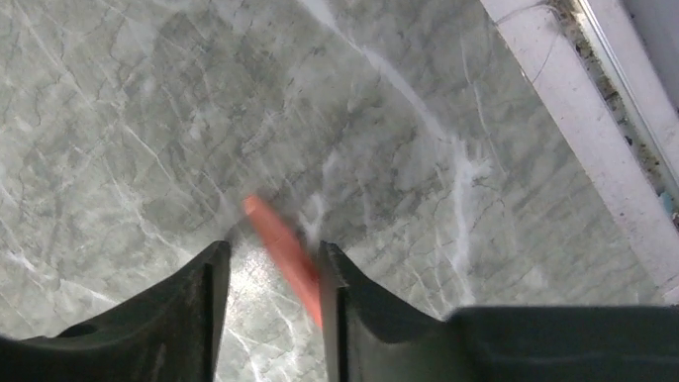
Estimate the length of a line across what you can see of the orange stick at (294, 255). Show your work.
Physical size ≈ 1.2 cm
Edge pixels: (276, 267), (305, 249)
Size in the image = √((305 − 276)² + (267 − 249)²) = 34 px
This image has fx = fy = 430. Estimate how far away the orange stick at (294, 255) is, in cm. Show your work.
Depth = focal length × physical size / size in the image = 430 × 1.2 / 34 = 15.2 cm
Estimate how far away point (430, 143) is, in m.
0.142
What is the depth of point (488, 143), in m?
0.143
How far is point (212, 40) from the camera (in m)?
0.126
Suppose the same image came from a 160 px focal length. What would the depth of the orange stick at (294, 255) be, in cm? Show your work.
Depth = focal length × physical size / size in the image = 160 × 1.2 / 34 = 5.6 cm
